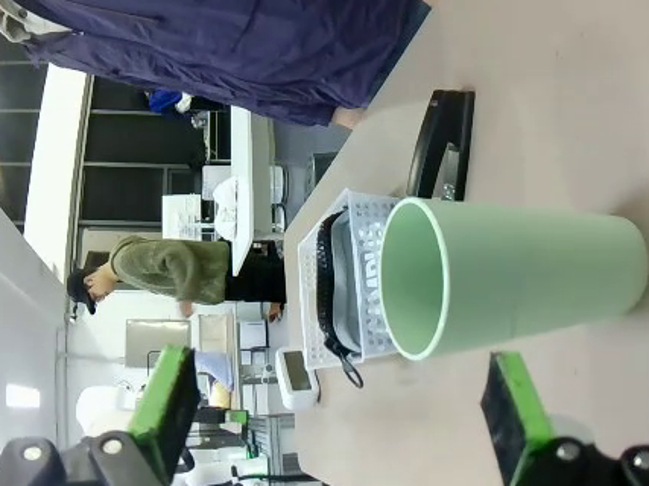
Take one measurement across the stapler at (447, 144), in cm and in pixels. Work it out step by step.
Physical size: about 5.1 cm
Edges: (416, 141), (468, 147)
Size in pixels = sqrt((468 - 416)^2 + (147 - 141)^2) = 52 px
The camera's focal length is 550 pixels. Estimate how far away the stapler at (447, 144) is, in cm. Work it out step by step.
Depth = focal length * physical size / size in pixels = 550 * 5.1 / 52 = 53.9 cm
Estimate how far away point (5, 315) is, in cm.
356.0
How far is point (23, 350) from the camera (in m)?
3.848
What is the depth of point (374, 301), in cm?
64.9
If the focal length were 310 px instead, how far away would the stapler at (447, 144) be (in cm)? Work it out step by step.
Depth = focal length * physical size / size in pixels = 310 * 5.1 / 52 = 30.4 cm
